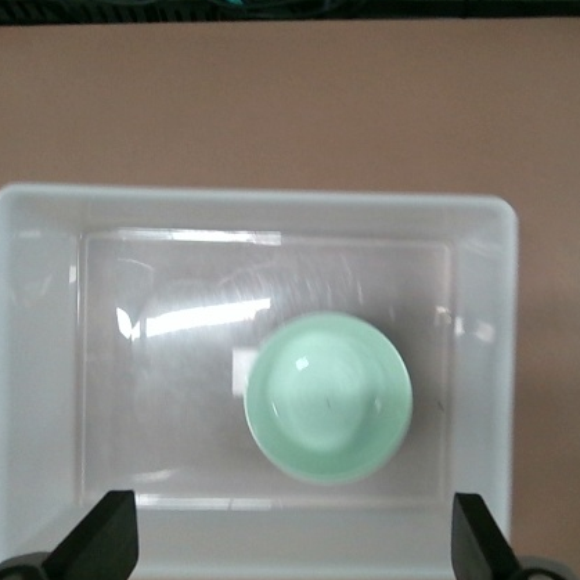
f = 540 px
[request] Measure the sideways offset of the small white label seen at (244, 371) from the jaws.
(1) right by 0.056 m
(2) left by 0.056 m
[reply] (2) left by 0.056 m
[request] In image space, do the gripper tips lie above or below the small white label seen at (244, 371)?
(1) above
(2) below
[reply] (2) below
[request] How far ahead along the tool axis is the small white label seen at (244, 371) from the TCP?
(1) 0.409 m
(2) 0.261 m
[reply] (2) 0.261 m
